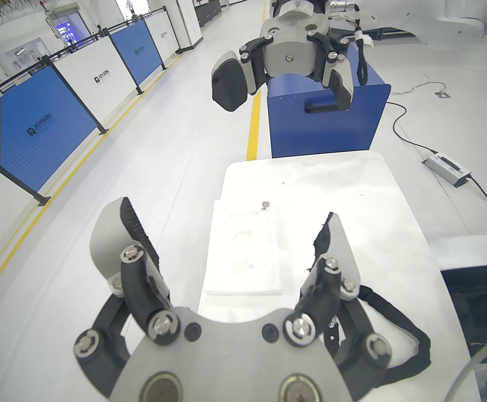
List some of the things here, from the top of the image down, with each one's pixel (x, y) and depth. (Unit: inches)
- white barrier panel: [159, 25], 167.6 in
- blue barrier panel: [134, 43], 138.9 in
- white barrier panel: [96, 72], 108.8 in
- small metal part: [331, 263], 3.2 in
- small metal part: [163, 323], 2.3 in
- small metal part: [269, 331], 2.4 in
- small metal part: [192, 332], 2.4 in
- small metal part: [301, 332], 2.3 in
- small metal part: [89, 342], 2.4 in
- small metal part: [377, 346], 2.4 in
- small metal part: [164, 386], 1.9 in
- small metal part: [298, 388], 1.9 in

